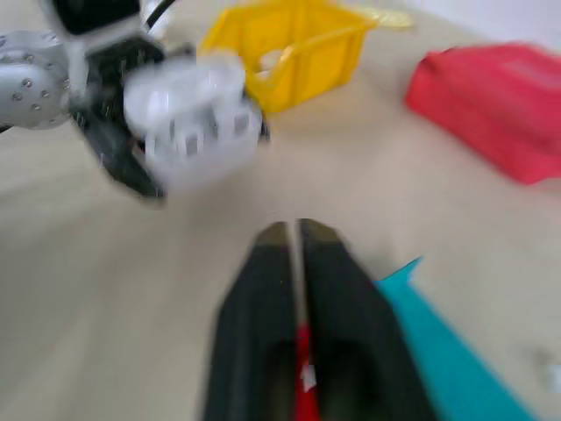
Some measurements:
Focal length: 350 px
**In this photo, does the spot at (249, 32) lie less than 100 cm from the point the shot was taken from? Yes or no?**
Yes.

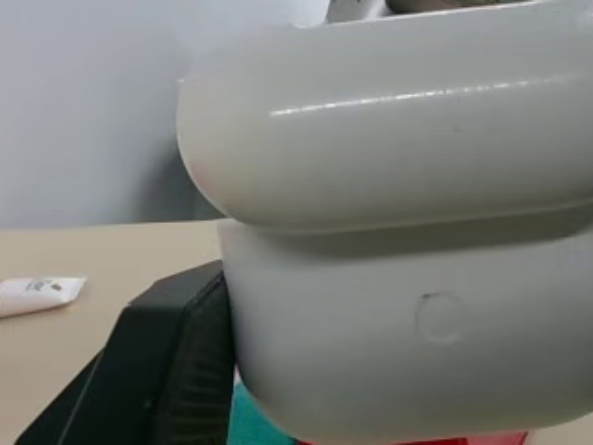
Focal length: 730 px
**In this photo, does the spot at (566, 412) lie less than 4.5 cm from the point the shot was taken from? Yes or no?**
No.

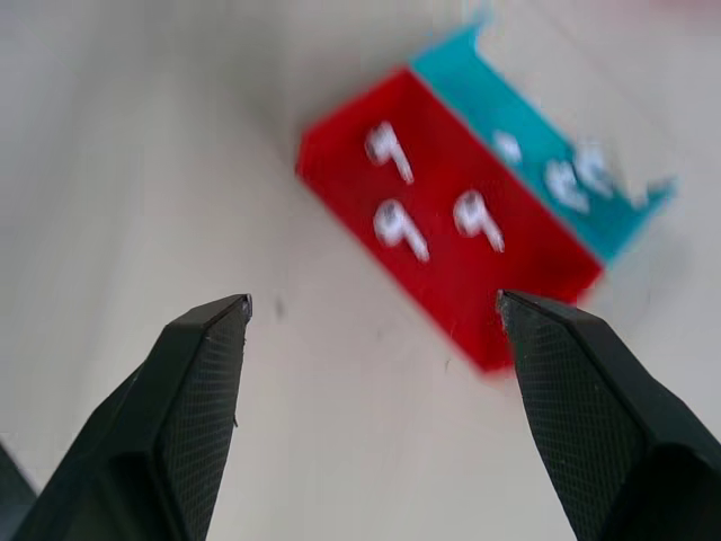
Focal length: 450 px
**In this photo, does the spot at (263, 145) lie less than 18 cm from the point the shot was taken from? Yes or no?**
No.

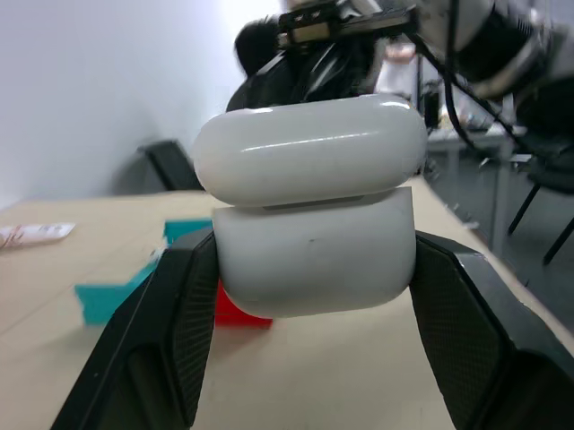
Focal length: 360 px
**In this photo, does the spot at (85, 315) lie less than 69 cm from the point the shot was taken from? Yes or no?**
Yes.

